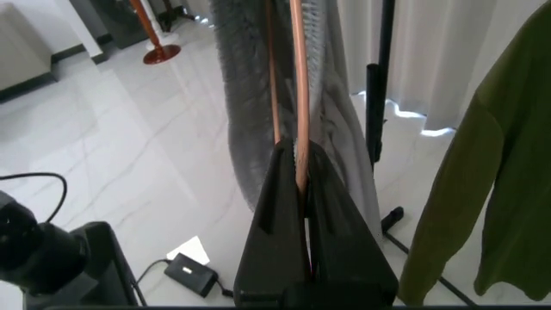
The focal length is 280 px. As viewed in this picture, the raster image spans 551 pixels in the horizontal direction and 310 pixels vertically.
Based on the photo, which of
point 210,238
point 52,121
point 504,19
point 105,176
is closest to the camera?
point 504,19

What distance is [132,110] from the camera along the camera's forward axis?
217.3cm

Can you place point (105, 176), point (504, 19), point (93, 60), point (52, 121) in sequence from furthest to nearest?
point (93, 60) → point (52, 121) → point (105, 176) → point (504, 19)

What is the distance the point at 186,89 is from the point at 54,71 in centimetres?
202.8

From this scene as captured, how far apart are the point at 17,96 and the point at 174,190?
263.0 centimetres

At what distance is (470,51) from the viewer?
42.90 inches

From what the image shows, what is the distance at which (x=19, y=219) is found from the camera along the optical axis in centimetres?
35.9

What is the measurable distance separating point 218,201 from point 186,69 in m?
1.602

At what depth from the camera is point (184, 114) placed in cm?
199.5

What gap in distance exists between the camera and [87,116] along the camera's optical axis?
2243 mm

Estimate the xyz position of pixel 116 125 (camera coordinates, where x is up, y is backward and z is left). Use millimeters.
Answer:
(220, -2060, 1176)

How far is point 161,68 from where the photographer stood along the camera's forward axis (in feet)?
8.629

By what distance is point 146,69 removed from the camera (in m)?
2.678

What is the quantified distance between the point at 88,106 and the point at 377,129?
2.526m

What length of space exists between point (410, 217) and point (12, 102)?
12.000 ft

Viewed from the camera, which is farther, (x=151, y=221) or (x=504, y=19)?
(x=151, y=221)

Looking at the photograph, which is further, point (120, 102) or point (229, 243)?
point (120, 102)

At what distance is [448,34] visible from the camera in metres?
1.102

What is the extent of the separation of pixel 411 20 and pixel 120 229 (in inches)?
65.87

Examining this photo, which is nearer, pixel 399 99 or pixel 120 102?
pixel 399 99

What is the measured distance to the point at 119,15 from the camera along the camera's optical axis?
10.098ft

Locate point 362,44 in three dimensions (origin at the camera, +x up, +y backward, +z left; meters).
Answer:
(0.597, -1.495, -0.479)

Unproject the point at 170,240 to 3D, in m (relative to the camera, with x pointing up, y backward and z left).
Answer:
(-0.393, -1.266, 0.477)
